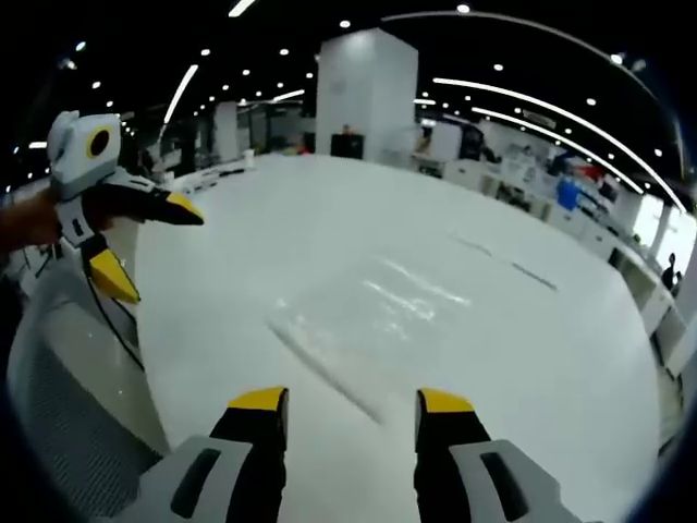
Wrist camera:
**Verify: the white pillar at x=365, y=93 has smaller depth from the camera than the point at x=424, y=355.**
no

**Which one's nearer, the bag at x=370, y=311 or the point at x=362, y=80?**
the bag at x=370, y=311

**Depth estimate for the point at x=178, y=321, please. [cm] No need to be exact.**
It's roughly 23 centimetres from the lens.

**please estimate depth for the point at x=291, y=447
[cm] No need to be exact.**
About 14 centimetres from the camera.

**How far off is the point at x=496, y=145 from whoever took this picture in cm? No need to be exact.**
Around 388 centimetres.

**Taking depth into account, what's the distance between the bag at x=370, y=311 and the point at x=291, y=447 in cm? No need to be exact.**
Around 18 centimetres, point to point.

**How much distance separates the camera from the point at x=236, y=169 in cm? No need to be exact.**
Looks like 98 centimetres.

